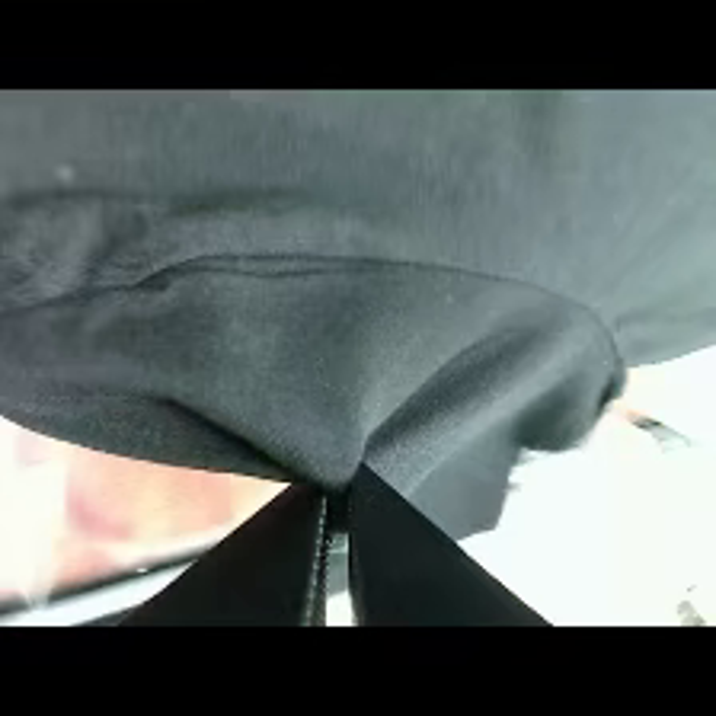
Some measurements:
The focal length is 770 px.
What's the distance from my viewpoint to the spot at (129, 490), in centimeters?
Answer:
21.9 cm
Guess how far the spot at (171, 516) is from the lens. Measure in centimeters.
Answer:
23.3 cm
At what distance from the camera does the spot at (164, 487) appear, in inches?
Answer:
8.9 in
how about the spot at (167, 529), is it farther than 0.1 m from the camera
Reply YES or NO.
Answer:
YES
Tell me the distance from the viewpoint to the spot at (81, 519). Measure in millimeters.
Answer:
216 mm
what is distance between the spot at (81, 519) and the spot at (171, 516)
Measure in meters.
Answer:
0.028 m
